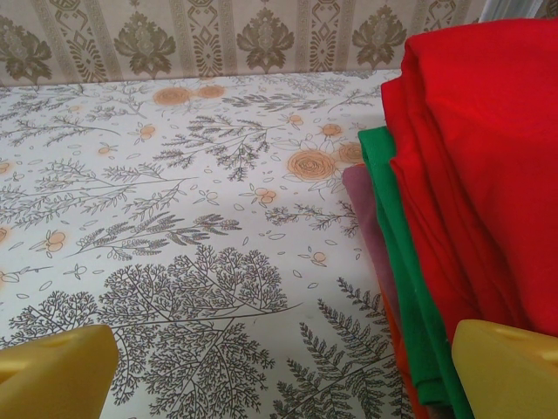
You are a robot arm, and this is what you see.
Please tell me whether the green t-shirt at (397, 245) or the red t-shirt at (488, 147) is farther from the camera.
The green t-shirt.
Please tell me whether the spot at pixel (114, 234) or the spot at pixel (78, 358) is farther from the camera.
The spot at pixel (114, 234).
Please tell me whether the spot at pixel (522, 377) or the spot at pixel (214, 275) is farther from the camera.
The spot at pixel (214, 275).
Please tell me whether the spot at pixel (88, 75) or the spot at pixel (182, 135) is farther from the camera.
The spot at pixel (88, 75).
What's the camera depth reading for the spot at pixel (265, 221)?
About 23.9 centimetres.
